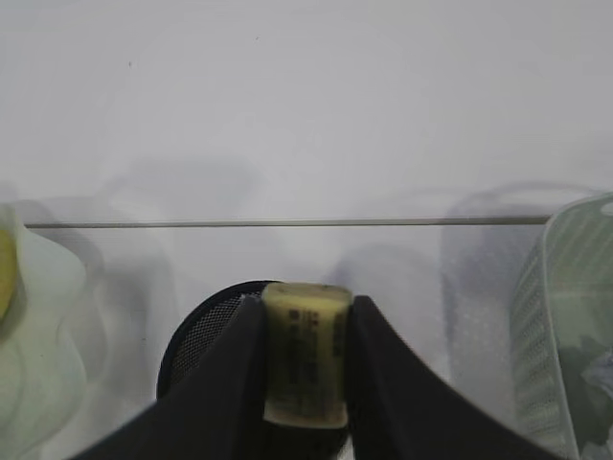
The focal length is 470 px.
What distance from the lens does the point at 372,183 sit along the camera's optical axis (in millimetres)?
355

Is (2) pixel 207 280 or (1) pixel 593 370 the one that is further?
(2) pixel 207 280

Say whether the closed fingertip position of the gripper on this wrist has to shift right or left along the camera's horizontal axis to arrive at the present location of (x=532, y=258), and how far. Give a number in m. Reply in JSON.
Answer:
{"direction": "right", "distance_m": 0.114}

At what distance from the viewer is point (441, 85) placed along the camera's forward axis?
1.301 ft

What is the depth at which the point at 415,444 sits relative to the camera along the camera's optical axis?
0.201 ft

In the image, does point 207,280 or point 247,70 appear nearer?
point 207,280

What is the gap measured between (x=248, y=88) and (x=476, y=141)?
195mm

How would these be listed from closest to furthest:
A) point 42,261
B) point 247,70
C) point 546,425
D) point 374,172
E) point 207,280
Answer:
point 546,425 < point 42,261 < point 207,280 < point 374,172 < point 247,70

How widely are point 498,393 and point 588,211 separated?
0.385ft

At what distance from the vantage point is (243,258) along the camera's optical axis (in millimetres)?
332

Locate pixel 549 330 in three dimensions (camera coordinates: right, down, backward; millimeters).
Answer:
(104, 51, -204)

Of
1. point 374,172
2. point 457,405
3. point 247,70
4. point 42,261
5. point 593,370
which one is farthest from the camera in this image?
point 247,70

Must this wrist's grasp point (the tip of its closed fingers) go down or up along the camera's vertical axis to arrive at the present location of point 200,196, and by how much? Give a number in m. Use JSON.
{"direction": "up", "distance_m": 0.037}

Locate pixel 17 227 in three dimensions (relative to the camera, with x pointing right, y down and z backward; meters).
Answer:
(-0.181, 0.010, -0.296)

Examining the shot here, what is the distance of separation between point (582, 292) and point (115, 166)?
0.350m

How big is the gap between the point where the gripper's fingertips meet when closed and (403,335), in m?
0.196

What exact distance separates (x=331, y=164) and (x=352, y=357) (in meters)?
0.275

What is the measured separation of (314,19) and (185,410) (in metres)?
0.432

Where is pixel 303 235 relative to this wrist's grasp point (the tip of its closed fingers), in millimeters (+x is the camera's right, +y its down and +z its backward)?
(-2, -9, -217)

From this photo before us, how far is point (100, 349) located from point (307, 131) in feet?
0.718

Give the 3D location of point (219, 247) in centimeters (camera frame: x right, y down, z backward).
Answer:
(-6.3, 2.6, -33.7)

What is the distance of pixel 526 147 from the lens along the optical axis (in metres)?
0.361

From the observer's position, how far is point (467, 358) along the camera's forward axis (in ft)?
0.952

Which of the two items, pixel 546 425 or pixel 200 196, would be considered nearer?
pixel 546 425

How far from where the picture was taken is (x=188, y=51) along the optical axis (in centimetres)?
43.9

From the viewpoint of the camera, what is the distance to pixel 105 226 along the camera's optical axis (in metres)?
0.356

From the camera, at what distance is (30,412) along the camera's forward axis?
28.8 cm
